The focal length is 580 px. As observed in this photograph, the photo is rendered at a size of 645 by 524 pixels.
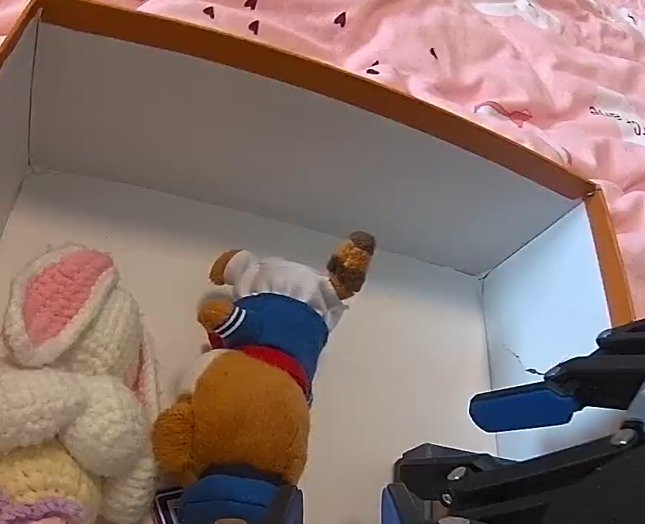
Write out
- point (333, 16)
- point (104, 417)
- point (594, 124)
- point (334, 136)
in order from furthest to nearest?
point (594, 124), point (333, 16), point (334, 136), point (104, 417)

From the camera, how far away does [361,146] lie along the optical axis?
282mm

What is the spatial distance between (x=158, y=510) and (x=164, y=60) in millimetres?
192

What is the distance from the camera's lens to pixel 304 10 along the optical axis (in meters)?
0.458

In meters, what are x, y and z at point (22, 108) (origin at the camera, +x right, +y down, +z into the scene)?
(-0.137, -0.076, 0.236)

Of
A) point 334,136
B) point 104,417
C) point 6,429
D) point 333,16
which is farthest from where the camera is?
point 333,16

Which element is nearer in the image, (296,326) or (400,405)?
(296,326)

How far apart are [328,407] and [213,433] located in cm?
9.8

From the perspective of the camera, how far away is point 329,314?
26.2cm

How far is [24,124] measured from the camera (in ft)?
0.820

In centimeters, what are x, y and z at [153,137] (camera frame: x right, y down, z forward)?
(-8.3, -6.3, 27.5)

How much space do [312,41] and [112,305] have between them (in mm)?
316

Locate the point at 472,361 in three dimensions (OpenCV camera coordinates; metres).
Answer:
(0.092, 0.060, 0.342)

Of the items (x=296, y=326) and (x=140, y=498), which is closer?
(x=140, y=498)

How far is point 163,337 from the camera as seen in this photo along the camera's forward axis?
26.9 centimetres

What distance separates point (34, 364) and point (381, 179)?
0.198 metres

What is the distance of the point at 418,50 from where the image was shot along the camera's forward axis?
0.489 metres

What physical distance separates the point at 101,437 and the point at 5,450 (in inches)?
1.29

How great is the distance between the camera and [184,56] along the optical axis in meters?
0.234

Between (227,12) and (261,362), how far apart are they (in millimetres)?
292

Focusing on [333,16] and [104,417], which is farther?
[333,16]

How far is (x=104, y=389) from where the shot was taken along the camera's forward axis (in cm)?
18.0

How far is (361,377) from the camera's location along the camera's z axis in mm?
306
